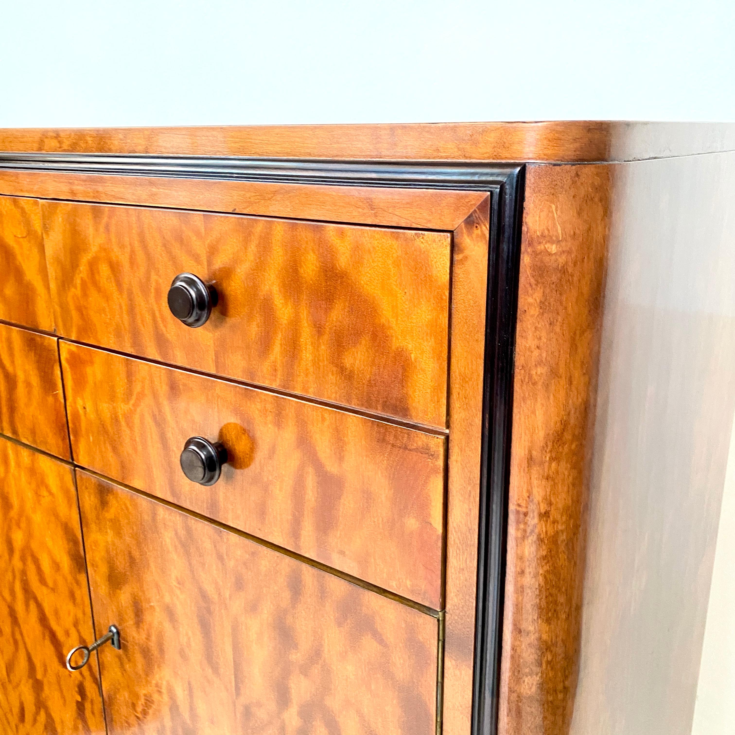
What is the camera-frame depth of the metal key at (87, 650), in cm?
72.4
